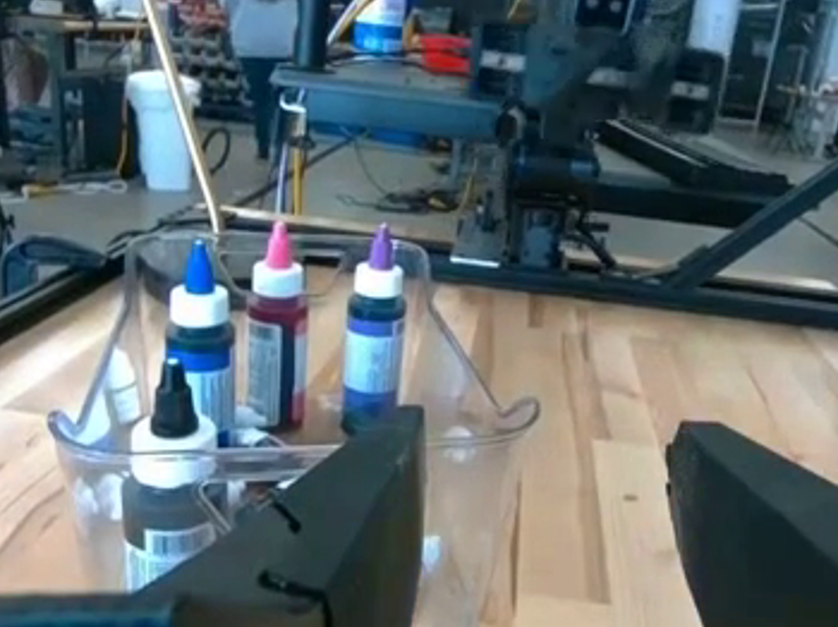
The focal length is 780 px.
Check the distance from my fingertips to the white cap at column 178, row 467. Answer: 179 mm
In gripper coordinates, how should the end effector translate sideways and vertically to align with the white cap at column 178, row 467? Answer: left 109 mm, down 78 mm
